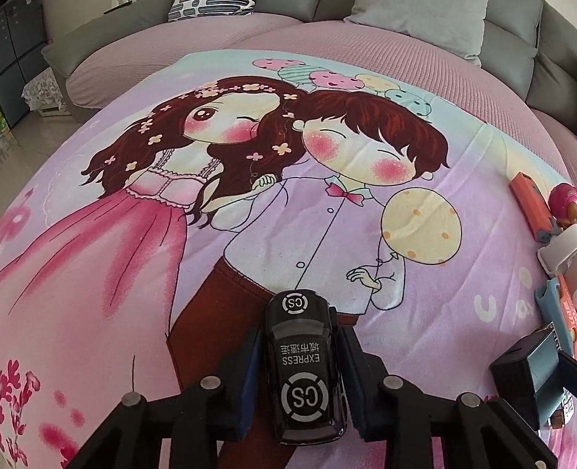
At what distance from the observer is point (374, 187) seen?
17.5cm

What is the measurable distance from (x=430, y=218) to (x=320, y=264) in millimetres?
87

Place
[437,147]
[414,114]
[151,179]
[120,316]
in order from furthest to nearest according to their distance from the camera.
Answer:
1. [414,114]
2. [437,147]
3. [151,179]
4. [120,316]

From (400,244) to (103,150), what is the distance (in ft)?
0.847

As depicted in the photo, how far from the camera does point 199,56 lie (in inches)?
13.12

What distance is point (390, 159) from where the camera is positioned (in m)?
0.189

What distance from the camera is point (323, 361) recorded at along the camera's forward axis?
9.2 cm

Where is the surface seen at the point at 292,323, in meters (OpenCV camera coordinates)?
(0.001, 0.037, 0.105)

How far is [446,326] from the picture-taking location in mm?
121

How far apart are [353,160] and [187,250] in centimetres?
13.0

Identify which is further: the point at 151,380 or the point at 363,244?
the point at 363,244

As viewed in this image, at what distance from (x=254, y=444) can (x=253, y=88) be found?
0.926ft

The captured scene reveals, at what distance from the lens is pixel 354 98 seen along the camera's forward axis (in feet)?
0.783

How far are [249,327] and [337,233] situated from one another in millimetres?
74

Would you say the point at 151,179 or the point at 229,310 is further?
the point at 151,179

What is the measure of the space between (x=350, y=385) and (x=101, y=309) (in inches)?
5.23

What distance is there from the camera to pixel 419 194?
0.569ft

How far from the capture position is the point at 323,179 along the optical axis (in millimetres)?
177

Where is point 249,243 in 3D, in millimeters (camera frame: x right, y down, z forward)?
(-22, 5, 147)

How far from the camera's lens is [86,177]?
0.577 feet

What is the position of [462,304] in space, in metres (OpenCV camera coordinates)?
(0.103, 0.039, 0.128)

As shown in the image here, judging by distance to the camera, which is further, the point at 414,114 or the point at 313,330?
the point at 414,114

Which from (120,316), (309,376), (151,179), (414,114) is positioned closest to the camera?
(309,376)
